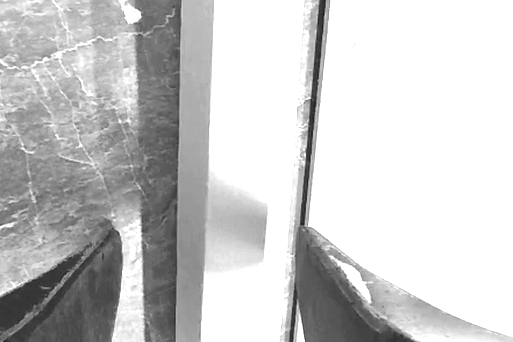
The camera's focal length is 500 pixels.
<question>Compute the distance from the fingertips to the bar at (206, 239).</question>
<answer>0.9 cm.</answer>
